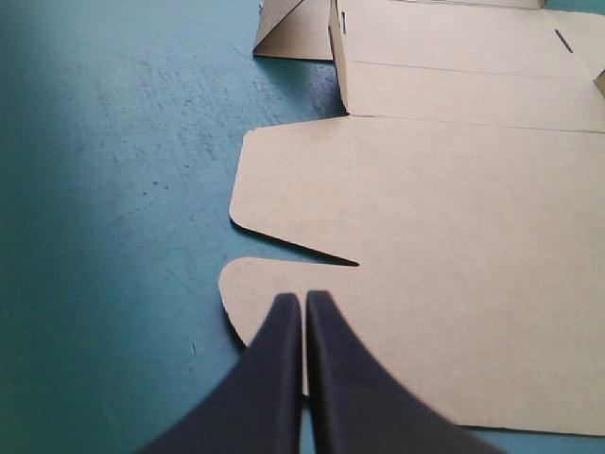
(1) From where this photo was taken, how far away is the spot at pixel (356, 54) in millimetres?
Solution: 521 millimetres
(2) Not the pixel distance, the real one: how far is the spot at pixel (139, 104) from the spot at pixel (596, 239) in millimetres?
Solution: 404 millimetres
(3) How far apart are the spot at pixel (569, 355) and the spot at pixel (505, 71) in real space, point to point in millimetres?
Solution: 343 millimetres
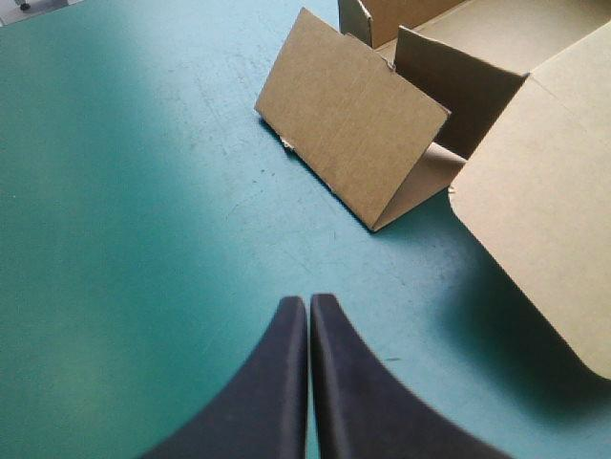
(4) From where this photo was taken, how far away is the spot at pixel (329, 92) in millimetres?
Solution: 371 millimetres
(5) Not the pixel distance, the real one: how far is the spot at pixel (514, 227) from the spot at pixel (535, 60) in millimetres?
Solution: 255 millimetres
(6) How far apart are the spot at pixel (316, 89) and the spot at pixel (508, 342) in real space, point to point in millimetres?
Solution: 229 millimetres
